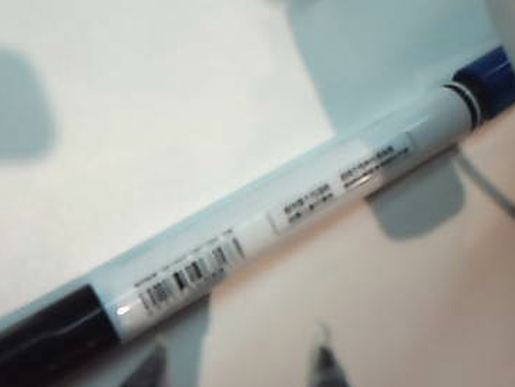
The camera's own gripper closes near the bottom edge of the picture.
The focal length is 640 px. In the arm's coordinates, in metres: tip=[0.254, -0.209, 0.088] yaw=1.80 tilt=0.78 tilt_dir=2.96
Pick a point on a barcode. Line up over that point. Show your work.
Barcode: pixel (204, 266)
Where the gripper would land: (175, 326)
Offset right in the image: about 0.005 m
Offset up in the image: about 0.013 m
Image right, in the arm's axes = (cos(yaw), sin(yaw)) = (cos(1.80), sin(1.80)) = (-0.227, 0.974)
Image up, in the arm's axes = (-sin(yaw), cos(yaw)) = (-0.974, -0.227)
Move = offset right * image right + offset up * image up = 0.005 * (-0.227, 0.974) + 0.013 * (-0.974, -0.227) = (-0.014, 0.002) m
New position = tip + move = (0.254, -0.209) + (-0.014, 0.002) = (0.240, -0.207) m
Length of the move = sqrt((-0.014)^2 + 0.002^2) = 0.014 m
Lined up already (within 0.02 m)? 0.014 < 0.02, so yes
